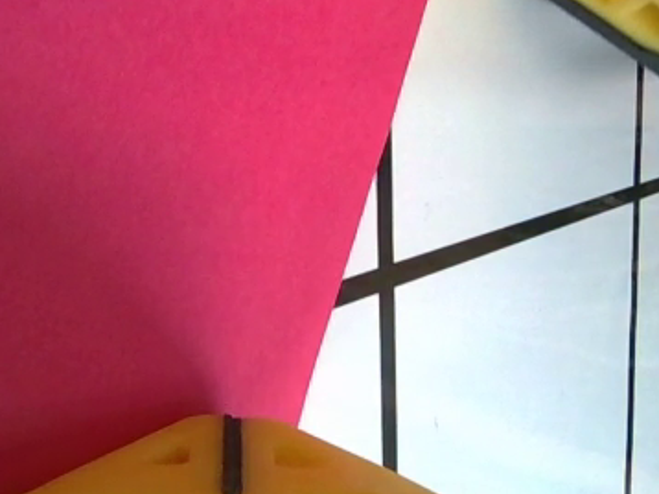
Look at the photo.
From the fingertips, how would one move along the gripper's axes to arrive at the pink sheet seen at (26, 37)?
Left 0.9 inches, up 2.1 inches, forward 0.2 inches.
